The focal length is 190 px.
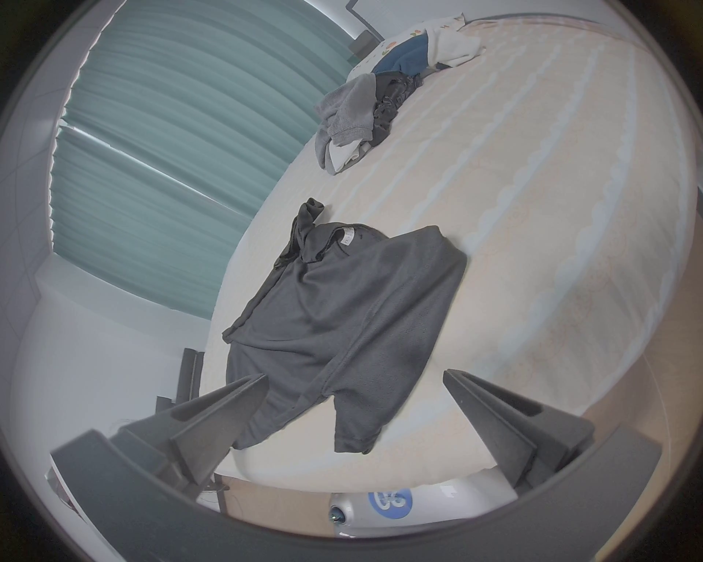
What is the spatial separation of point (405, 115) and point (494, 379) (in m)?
0.448

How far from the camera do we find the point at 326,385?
0.173 metres

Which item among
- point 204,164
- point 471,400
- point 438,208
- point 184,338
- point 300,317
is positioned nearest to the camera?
point 471,400

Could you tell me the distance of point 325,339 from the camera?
0.215 metres

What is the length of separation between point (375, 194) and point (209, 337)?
3.774ft

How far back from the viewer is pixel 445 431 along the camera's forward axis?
0.105 meters

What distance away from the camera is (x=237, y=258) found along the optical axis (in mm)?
1101

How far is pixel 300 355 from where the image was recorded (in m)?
0.245

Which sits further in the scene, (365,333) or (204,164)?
(204,164)

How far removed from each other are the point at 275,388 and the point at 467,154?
408mm

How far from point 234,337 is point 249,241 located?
0.634 metres

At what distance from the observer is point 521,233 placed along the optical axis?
0.369 feet

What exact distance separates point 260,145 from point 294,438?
5.556 ft

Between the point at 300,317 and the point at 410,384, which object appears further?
the point at 300,317

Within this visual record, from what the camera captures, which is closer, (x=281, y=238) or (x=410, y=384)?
(x=410, y=384)

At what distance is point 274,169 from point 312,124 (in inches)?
18.23

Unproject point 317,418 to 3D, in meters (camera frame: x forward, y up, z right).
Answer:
(0.188, -0.158, -0.038)

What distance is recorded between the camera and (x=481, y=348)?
0.366 ft

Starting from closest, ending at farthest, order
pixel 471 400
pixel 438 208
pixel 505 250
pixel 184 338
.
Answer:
pixel 471 400
pixel 505 250
pixel 438 208
pixel 184 338

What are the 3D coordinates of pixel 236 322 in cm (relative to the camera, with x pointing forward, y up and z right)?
(49.4, -12.0, -33.4)

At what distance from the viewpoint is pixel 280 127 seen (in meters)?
1.126

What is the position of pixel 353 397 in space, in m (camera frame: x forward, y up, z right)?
(0.158, -0.107, 0.002)

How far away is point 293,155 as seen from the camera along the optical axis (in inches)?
51.27
